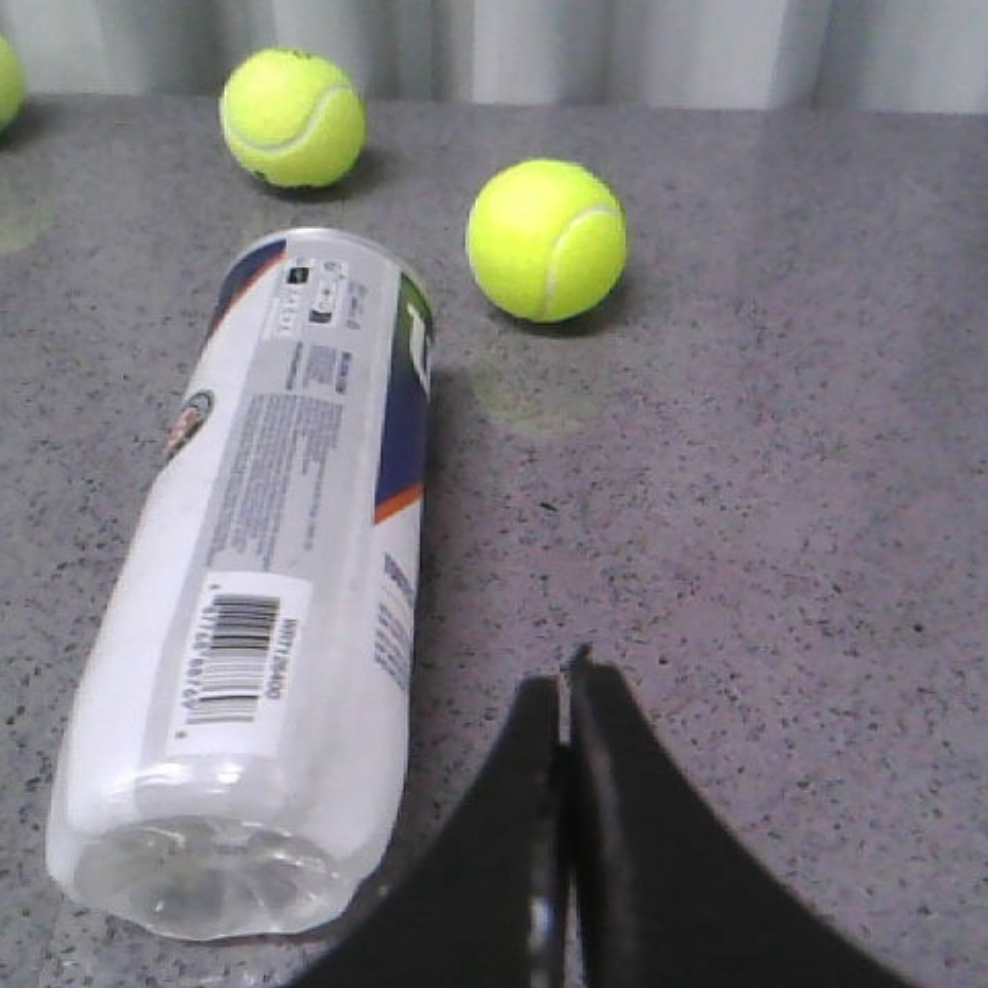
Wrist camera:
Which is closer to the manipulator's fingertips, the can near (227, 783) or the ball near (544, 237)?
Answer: Out of the can near (227, 783) and the ball near (544, 237), the TCP is closer to the can.
